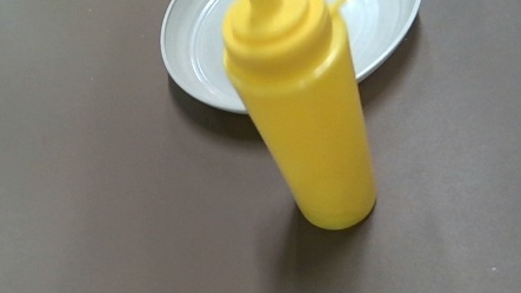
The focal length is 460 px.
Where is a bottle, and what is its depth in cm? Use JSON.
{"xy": [307, 110], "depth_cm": 17.0}
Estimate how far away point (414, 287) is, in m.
0.24
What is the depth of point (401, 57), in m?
0.31
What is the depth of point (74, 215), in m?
0.35
